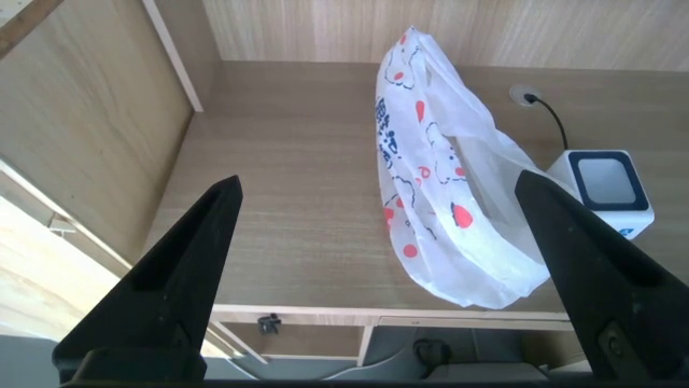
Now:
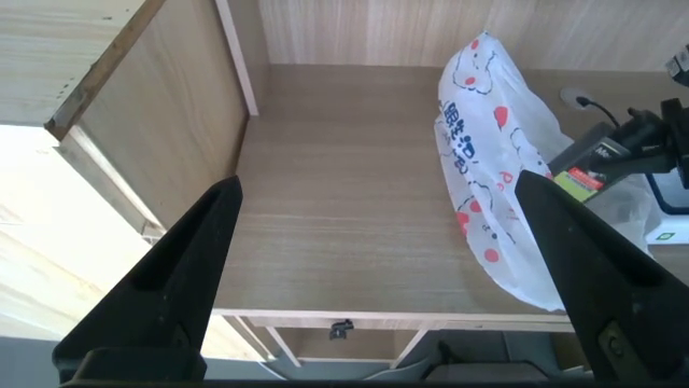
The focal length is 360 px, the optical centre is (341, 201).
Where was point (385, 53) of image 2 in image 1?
[335, 50]
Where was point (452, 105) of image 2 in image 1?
[382, 100]
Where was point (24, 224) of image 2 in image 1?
out of view
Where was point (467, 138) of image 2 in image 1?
[391, 133]
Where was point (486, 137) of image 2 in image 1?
[408, 132]
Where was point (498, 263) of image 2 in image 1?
[416, 258]
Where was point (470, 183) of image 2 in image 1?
[394, 178]
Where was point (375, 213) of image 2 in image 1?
[306, 209]
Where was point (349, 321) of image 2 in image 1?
[274, 316]
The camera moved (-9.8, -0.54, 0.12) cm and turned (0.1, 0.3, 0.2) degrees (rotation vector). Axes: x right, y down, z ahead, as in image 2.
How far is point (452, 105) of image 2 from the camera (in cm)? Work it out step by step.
In image 1: (382, 100)
Lens distortion: small
With the camera's turn undone = (382, 100) rotated by (-0.1, -0.3, -0.2) degrees = (380, 101)
Parallax in x = 380 - 452 = -72 px
Pixels from centre = 380 - 341 = 39 px
Depth = (focal length * move right - pixels from centre * move ahead) / parallax = (360 * (-9.8) - 39 * 0.12) / (-72) = (-3528 - 4.68) / (-72) = -3532.68 / (-72) = 49.1 cm
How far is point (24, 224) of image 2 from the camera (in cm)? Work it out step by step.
In image 1: out of view, so can't triangulate
Depth by eye ~ 36.2 cm
